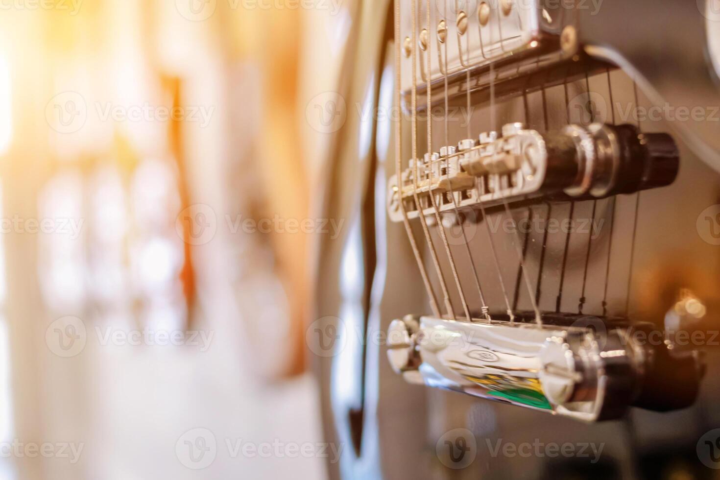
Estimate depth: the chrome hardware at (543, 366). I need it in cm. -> 26.3 centimeters
